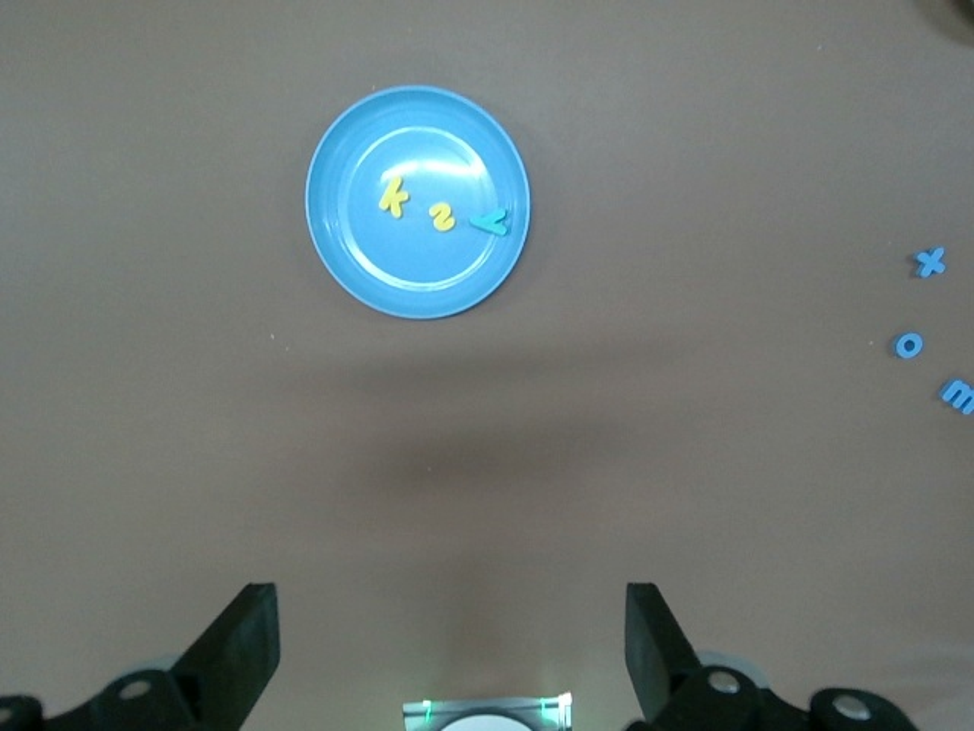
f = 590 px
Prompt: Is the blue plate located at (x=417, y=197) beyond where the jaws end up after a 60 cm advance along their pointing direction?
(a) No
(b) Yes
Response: (a) No

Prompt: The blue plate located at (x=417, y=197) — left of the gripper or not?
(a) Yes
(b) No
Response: (a) Yes

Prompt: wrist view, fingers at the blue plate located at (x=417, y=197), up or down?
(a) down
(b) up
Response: (b) up

